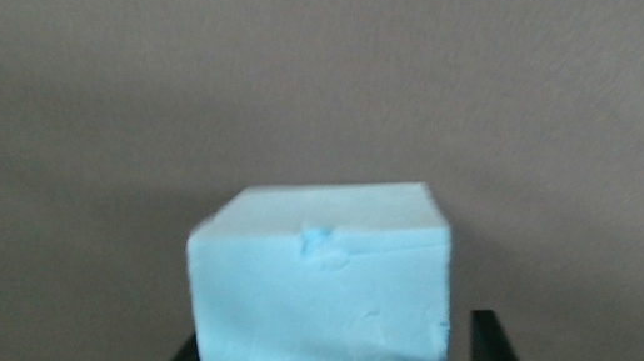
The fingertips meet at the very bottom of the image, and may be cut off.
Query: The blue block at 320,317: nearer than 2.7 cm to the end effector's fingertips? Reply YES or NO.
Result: NO
